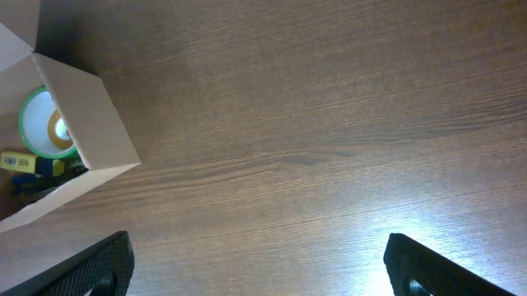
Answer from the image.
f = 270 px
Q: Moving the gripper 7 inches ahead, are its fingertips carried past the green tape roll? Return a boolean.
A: false
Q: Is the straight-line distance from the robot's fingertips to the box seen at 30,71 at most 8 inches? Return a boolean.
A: false
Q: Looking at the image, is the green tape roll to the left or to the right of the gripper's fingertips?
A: left
